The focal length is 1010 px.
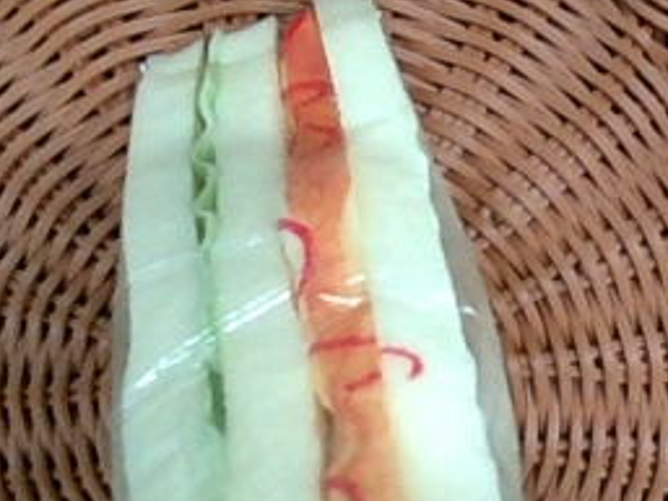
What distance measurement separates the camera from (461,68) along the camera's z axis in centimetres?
21.1

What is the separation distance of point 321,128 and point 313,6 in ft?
0.110

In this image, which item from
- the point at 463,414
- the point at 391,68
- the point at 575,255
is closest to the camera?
the point at 463,414

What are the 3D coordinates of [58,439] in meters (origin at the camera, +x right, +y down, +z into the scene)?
(-0.058, 0.041, 0.227)

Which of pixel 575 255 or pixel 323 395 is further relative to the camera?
pixel 575 255

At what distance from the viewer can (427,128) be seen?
0.212 metres

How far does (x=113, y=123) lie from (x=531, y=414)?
0.353 ft

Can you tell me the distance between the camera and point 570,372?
0.699ft

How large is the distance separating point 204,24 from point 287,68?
44 mm

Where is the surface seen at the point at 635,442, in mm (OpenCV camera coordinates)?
(66, 42, 213)

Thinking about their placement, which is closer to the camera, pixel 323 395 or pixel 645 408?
pixel 323 395

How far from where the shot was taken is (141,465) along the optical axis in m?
0.138

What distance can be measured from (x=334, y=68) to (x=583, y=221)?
6.8 cm

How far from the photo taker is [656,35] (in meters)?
0.209

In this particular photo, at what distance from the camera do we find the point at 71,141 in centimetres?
22.1

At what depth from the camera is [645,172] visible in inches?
8.19

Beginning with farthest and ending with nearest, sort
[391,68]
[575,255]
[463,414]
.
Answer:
[575,255]
[391,68]
[463,414]

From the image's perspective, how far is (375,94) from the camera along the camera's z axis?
6.60 inches

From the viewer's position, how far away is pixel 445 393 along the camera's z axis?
0.437 ft

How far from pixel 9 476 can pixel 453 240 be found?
0.411 feet

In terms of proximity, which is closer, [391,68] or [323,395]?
[323,395]

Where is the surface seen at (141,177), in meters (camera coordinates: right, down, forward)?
(-0.031, -0.012, 0.175)
